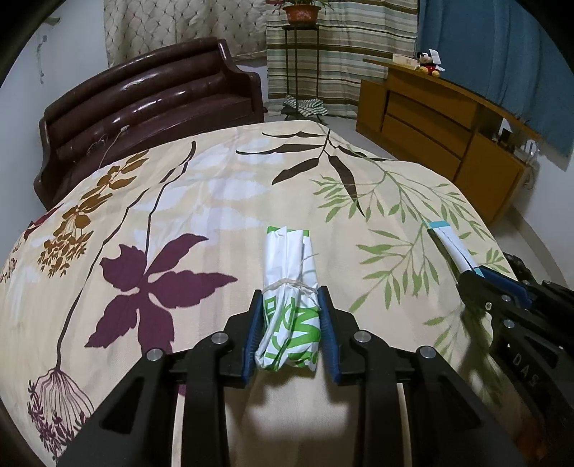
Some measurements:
A gripper closing on the tied white-and-green packet needs an opening of about 2.7 cm.
Measured from the camera, the leaf-patterned bedspread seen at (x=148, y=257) is 15.1 cm away.
